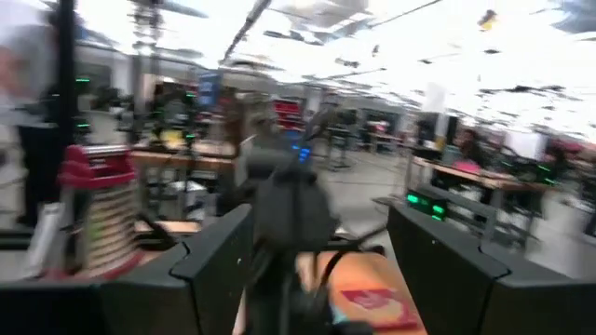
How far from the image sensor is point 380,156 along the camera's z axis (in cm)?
604.5

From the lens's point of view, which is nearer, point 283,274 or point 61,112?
point 283,274

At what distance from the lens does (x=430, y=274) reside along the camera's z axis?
79 millimetres

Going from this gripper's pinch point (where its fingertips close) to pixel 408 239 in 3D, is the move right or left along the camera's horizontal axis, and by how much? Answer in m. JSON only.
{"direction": "right", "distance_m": 0.023}

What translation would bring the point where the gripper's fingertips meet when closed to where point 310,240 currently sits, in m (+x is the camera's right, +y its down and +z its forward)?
(0.000, 0.041, 0.129)

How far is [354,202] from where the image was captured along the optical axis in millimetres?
4367

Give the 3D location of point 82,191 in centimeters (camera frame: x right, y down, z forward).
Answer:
(-38.4, 4.7, 53.7)

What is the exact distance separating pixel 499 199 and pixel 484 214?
0.228 metres

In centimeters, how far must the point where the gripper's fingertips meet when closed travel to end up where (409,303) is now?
58.9

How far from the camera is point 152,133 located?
217.1cm

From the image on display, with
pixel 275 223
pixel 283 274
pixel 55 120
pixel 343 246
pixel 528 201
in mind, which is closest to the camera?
pixel 275 223

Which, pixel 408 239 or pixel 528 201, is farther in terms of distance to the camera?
pixel 528 201

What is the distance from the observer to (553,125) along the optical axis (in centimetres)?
385.1

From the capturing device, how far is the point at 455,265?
0.225 feet

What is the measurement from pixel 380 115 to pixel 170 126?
178.10 inches

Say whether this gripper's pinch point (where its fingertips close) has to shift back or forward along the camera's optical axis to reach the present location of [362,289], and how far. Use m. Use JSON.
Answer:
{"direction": "forward", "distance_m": 0.526}

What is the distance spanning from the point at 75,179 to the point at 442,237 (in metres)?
0.610

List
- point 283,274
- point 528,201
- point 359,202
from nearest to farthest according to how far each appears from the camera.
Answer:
point 283,274, point 528,201, point 359,202

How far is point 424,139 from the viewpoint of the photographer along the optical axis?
3.968m

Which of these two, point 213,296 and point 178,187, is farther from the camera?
point 178,187

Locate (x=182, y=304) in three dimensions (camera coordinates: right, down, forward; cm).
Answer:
(-2.1, 2.5, 5.5)

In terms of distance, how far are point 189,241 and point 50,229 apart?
69.2 cm

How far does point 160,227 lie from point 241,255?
2.339ft

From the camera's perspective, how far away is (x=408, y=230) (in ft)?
0.296

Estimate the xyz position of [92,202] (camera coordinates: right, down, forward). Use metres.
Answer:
(-0.371, 0.068, 0.545)

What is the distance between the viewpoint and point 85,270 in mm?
548

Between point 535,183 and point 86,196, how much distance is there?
3639 mm
